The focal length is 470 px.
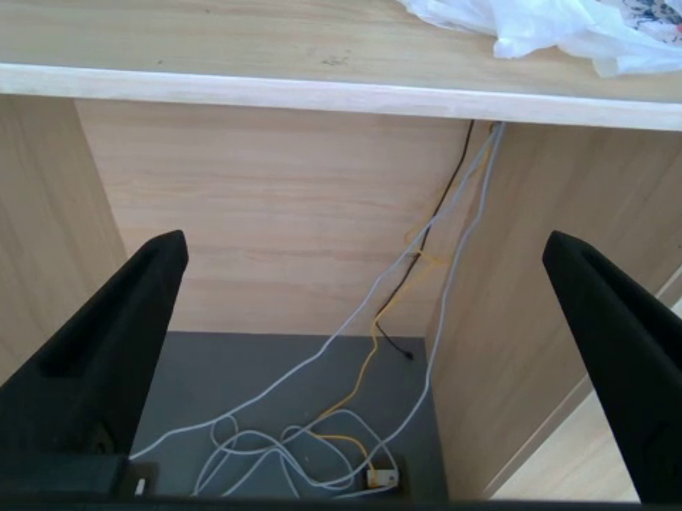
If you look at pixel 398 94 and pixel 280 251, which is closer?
pixel 398 94

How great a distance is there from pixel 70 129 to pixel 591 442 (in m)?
0.96

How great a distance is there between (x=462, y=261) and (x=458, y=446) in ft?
1.29

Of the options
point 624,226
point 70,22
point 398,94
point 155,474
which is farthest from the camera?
point 155,474

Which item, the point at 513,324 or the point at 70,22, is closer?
the point at 70,22

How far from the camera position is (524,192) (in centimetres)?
75.6

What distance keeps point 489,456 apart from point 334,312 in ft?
1.70

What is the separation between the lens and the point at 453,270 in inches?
42.09

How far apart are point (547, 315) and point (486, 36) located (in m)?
0.45

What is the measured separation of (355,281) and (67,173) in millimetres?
638

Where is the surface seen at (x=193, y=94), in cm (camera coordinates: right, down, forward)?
(-8.4, -9.2, 27.2)

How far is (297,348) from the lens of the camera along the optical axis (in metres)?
1.26

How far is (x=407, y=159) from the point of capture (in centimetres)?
90.2

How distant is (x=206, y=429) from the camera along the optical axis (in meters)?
1.11

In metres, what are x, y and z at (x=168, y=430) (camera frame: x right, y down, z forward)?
(-0.405, 0.413, 1.101)

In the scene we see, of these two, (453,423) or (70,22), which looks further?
(453,423)

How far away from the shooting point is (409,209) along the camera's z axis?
3.237 ft

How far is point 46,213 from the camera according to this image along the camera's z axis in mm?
745

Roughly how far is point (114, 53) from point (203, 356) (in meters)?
1.04

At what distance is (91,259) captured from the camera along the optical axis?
89.8 centimetres

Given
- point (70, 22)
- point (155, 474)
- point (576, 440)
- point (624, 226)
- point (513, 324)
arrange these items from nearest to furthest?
point (70, 22) < point (624, 226) < point (576, 440) < point (513, 324) < point (155, 474)

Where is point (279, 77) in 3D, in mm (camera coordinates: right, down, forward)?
(-35, -102, 274)

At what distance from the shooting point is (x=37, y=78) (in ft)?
0.88
